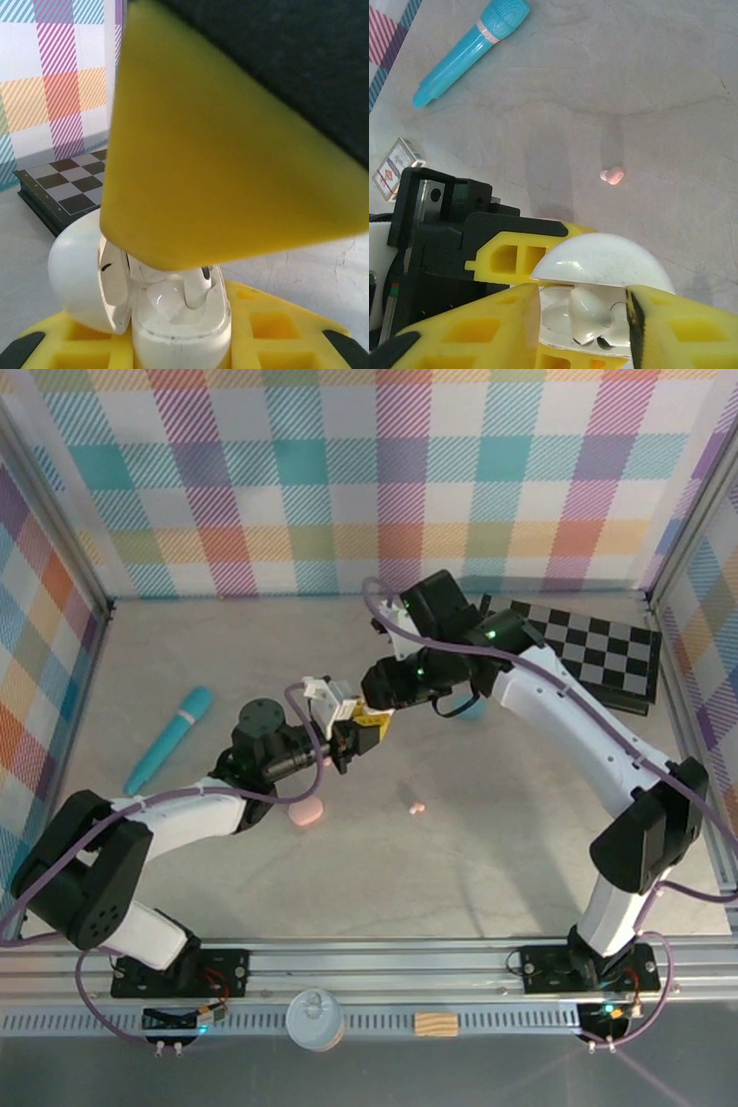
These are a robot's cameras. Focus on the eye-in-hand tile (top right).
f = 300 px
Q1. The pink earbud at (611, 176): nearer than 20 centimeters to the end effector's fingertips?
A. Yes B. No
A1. B.

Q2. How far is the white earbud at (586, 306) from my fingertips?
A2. 0.7 centimeters

